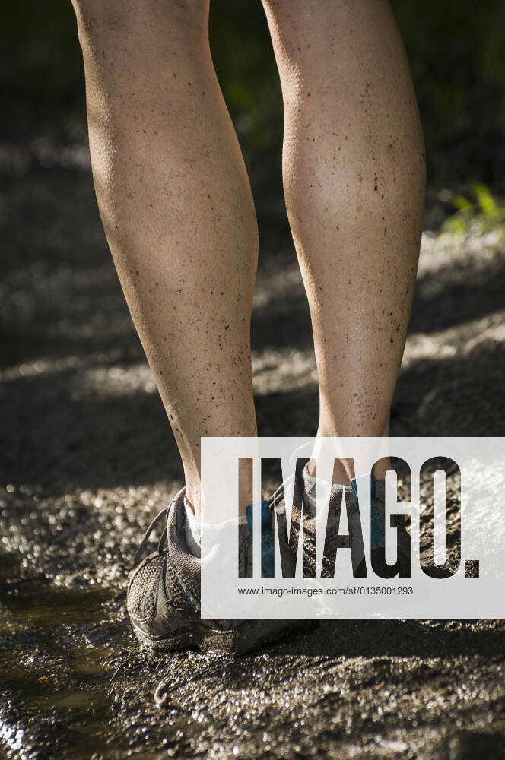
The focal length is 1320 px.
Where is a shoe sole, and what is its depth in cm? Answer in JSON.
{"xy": [226, 637], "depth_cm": 99.1}
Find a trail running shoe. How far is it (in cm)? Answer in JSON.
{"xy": [181, 595], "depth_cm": 101.1}
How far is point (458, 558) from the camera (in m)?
1.052
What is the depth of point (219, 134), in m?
0.976
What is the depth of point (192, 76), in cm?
96.3
